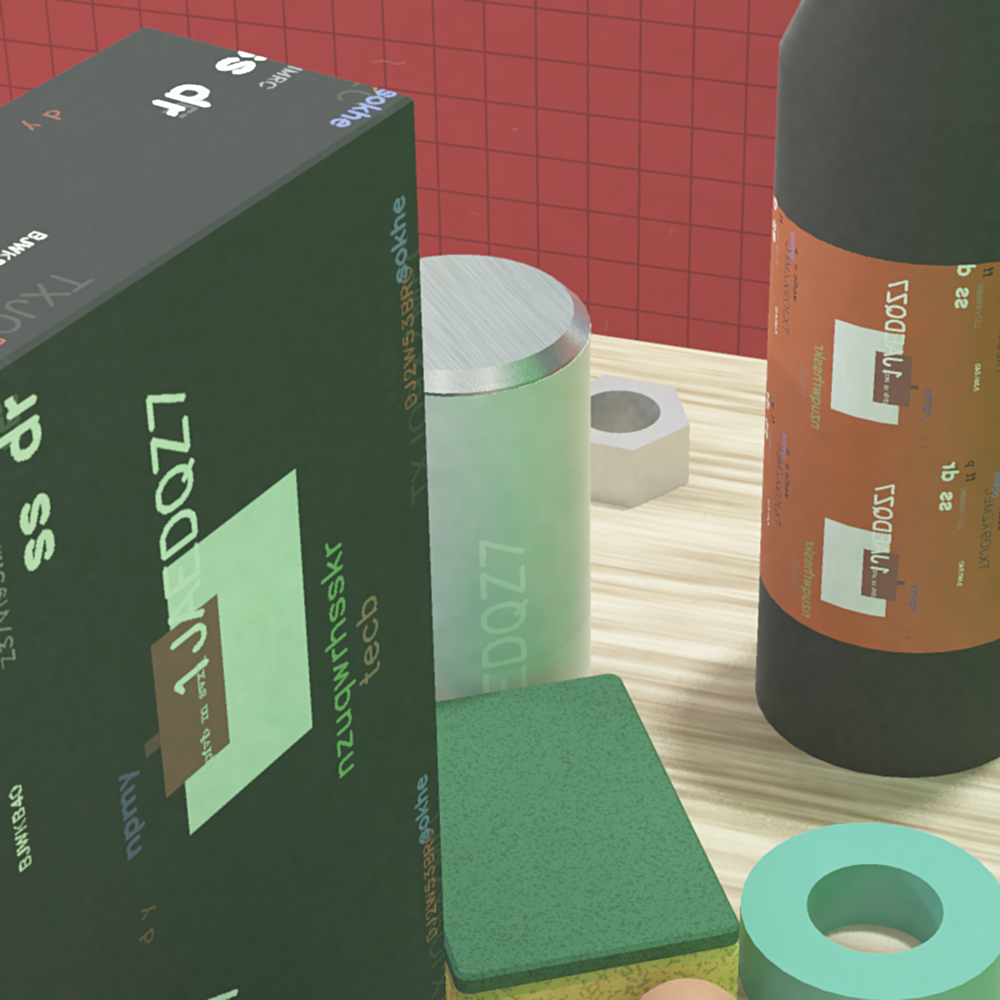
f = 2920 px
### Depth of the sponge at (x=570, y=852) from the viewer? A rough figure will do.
68 cm.

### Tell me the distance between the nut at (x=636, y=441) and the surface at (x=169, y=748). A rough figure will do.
42 cm.

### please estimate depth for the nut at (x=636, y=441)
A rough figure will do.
86 cm.

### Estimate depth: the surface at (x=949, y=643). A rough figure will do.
73 cm.

